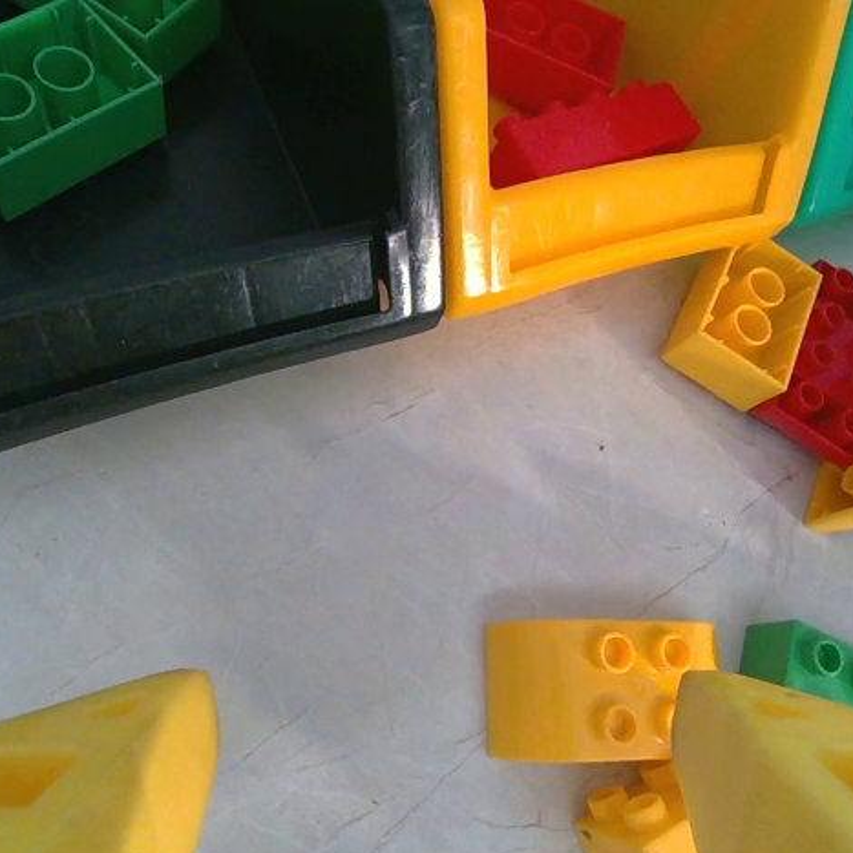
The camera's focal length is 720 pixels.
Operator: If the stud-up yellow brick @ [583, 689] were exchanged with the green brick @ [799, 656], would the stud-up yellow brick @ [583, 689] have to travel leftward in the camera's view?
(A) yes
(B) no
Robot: B
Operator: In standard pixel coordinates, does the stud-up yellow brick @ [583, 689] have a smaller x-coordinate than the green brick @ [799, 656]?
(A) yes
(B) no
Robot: A
